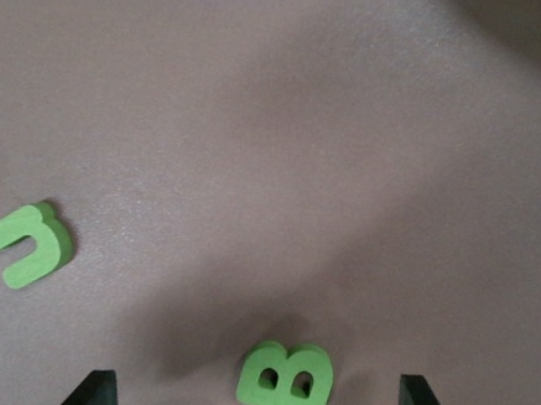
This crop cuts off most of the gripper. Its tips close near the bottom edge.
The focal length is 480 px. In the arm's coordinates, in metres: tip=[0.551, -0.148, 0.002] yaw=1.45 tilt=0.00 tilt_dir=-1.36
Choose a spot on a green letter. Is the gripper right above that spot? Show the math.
Green letter: pixel (277, 395)
Spot straight below the gripper: (258, 397)
Error right in the picture ≈ 0.006 m
Error up in the picture ≈ 0.001 m
Picture right, in the arm's axes = (cos(yaw), sin(yaw)) = (cos(1.45), sin(1.45)) = (0.121, 0.993)
Picture up, in the arm's axes = (-sin(yaw), cos(yaw)) = (-0.993, 0.121)
Move = error right × picture right + error up × picture up = 0.006 × (0.121, 0.993) + 0.001 × (-0.993, 0.121) = (0.000, 0.006) m
Target = tip + move = (0.551, -0.148) + (0.000, 0.006) = (0.551, -0.142) m
Distance to move = √(0.000² + 0.006²) = 0.006 m
Lined up (within 0.02 m)? 0.006 < 0.02, so yes
